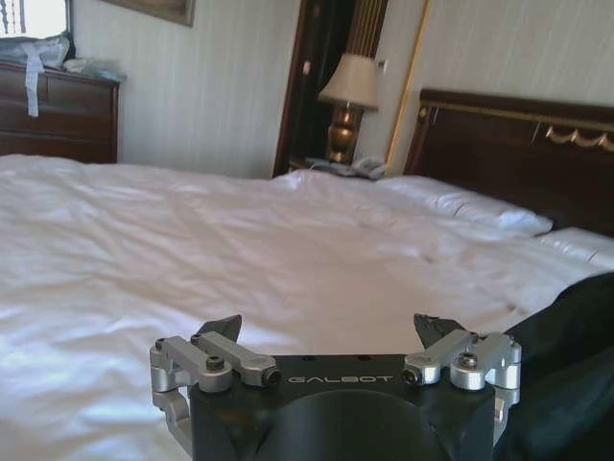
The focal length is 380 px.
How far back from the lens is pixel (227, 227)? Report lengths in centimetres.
Roughly 103 centimetres

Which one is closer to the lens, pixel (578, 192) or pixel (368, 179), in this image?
Pixel (578, 192)

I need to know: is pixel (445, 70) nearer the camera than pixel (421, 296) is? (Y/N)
N

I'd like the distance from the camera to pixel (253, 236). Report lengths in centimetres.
Roughly 100 centimetres

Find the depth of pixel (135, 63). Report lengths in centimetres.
Roughly 296 centimetres

